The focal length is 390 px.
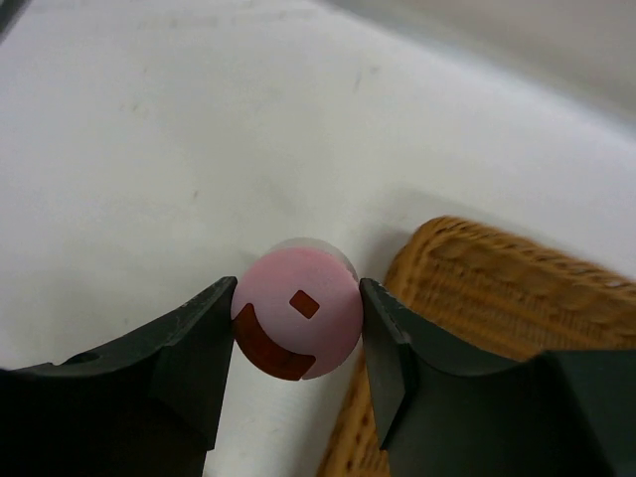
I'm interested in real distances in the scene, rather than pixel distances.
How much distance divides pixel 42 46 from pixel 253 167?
0.211 m

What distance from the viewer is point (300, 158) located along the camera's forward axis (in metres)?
0.337

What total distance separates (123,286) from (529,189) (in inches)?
14.33

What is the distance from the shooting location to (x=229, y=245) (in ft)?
1.032

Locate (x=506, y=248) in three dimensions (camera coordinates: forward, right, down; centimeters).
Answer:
(27.8, 14.1, 0.4)

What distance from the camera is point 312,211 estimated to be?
329 mm

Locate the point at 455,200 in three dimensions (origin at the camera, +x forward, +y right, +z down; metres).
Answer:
(0.347, 0.130, -0.039)

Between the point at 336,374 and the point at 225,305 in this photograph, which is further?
the point at 336,374

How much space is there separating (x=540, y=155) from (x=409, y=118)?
0.132 meters

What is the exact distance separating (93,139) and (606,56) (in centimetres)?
46.1

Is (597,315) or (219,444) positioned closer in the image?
(219,444)

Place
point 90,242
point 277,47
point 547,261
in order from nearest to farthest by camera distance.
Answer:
point 547,261, point 90,242, point 277,47

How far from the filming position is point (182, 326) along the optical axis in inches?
3.73

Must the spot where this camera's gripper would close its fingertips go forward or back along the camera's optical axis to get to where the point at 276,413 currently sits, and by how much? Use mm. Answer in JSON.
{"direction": "forward", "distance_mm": 144}

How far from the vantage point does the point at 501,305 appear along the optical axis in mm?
323

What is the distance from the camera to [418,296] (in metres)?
0.316

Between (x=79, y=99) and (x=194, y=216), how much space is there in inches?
5.59

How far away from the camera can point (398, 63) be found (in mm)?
369

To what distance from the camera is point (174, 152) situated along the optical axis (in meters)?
0.325

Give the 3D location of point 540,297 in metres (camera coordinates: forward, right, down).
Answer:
(0.326, 0.195, 0.046)

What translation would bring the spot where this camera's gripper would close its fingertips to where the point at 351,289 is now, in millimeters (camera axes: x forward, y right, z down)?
(-10, 19, 0)

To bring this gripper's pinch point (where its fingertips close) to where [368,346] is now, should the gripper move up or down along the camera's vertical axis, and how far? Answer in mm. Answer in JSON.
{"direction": "down", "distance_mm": 20}

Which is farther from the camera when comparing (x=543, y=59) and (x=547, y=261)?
(x=543, y=59)

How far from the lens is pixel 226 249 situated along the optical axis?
31.3 cm

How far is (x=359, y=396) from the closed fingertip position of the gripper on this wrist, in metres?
0.133

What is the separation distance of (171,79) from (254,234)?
15.7 centimetres

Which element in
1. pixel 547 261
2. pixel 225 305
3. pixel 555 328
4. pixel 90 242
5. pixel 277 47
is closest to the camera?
pixel 225 305
